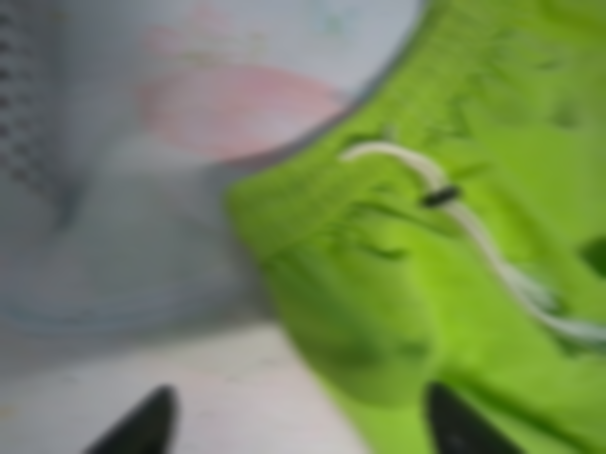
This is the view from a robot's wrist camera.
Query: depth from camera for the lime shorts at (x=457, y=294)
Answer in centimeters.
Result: About 16.2 centimeters.
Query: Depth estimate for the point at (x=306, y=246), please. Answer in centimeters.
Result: About 15.0 centimeters.
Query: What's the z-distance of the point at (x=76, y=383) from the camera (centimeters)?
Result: About 13.1 centimeters.
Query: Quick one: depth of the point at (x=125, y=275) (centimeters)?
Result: About 14.6 centimeters.
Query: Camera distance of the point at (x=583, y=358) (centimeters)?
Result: About 15.9 centimeters.
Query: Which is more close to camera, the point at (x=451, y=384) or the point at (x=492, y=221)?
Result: The point at (x=451, y=384).
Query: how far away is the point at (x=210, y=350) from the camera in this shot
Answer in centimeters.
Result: About 14.7 centimeters.
